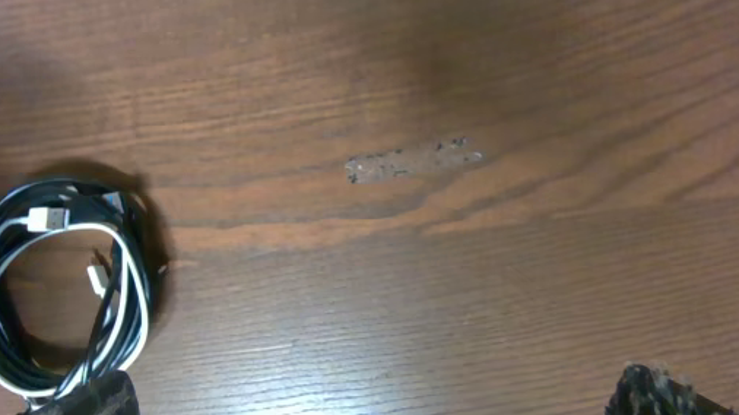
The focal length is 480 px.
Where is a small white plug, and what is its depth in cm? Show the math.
Pixel: (46, 218)
Edge pixels: (28, 219), (67, 219)
Span in pixels = 67 - 28 = 39 px
True span ≈ 2.4 cm
Depth = focal length × true span / span in pixels = 480 × 2.4 / 39 = 29.5 cm
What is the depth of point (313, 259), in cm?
29.0
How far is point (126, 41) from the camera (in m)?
0.296
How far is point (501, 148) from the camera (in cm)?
28.3
